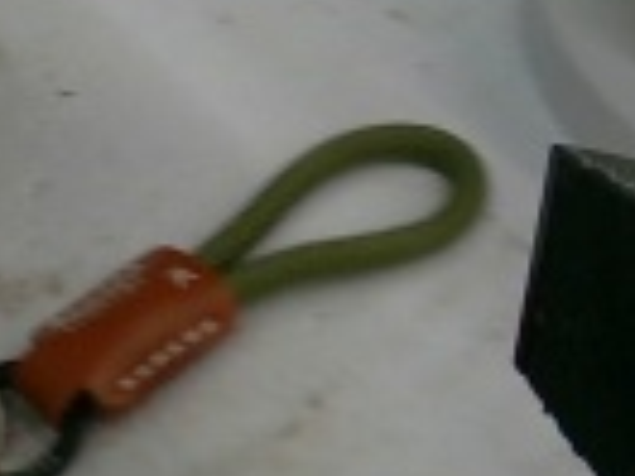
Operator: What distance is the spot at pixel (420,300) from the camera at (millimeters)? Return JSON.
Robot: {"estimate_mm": 203}
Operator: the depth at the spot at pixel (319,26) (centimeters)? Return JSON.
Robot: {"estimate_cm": 25.8}
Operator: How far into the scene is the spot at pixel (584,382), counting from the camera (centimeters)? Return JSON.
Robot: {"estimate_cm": 10.7}
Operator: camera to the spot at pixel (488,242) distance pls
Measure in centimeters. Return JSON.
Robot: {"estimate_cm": 21.4}
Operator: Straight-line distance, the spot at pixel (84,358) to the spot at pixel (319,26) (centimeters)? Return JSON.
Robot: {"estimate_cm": 11.7}
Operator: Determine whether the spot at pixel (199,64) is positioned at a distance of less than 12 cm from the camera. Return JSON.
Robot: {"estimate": false}
